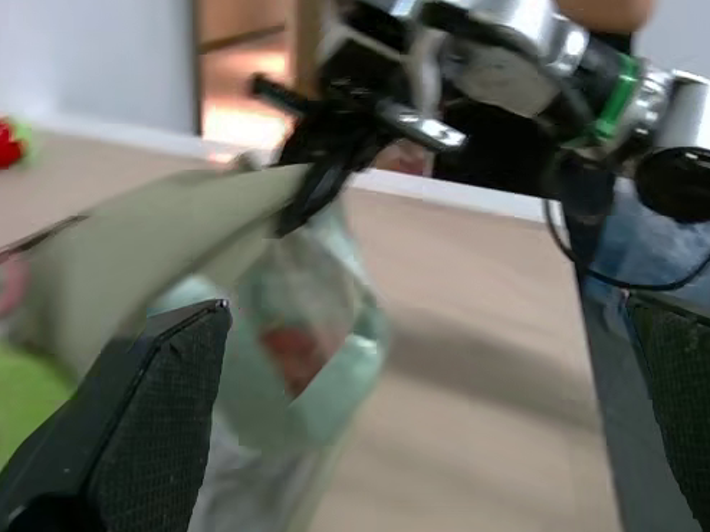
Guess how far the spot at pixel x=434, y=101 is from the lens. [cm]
32.4
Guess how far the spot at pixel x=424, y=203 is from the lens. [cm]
74.0
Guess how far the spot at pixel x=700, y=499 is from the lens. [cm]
7.6
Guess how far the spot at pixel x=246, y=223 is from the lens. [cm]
24.4
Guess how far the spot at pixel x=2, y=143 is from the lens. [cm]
66.8
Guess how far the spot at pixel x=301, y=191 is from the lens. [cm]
27.8
